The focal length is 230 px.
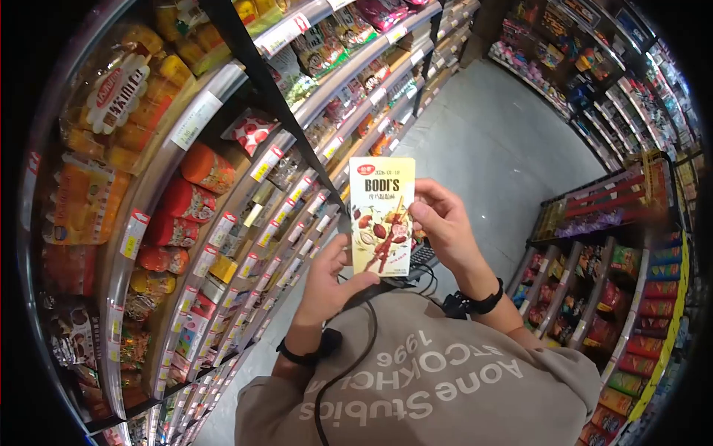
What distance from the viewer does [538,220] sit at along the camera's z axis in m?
1.45

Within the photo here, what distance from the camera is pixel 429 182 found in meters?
0.28

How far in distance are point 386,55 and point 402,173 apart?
0.87 metres

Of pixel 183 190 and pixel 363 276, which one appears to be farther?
pixel 183 190

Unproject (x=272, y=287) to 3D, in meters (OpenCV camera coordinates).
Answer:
(-0.523, 0.338, 1.179)

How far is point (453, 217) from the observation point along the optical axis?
276 millimetres

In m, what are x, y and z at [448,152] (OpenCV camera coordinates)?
(0.652, -0.590, 1.654)

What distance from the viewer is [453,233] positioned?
10.23 inches

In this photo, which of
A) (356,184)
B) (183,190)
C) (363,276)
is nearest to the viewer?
(356,184)

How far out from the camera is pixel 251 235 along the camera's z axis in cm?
72.0

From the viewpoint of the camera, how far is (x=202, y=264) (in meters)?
0.48

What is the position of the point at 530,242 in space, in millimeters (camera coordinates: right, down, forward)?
(1281, 121, 1433)

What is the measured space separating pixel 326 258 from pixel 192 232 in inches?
16.57

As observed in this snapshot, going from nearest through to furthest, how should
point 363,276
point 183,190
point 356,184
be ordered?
point 356,184 → point 363,276 → point 183,190

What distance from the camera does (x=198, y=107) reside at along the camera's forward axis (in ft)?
0.81

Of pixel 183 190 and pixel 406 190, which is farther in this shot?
pixel 183 190

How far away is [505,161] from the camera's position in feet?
5.31

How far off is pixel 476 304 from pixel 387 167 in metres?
0.26

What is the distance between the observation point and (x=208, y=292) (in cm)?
65.9

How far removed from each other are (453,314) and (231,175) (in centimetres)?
55.2

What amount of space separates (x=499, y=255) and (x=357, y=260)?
161.6 cm

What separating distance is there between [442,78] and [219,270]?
6.904 feet
